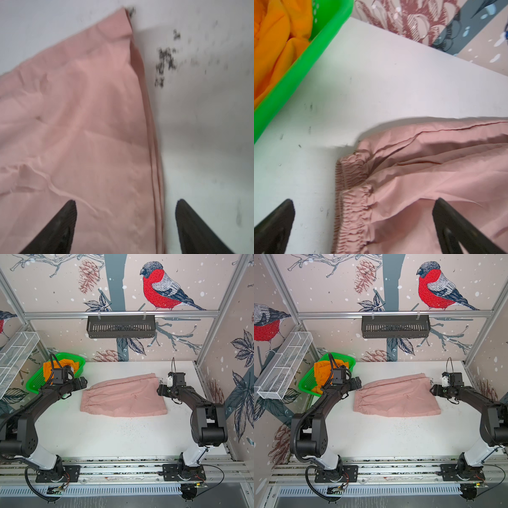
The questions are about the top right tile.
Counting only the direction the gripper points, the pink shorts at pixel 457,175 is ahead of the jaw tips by 11.5 cm.
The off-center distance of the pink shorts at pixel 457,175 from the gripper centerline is 16.2 cm to the right.
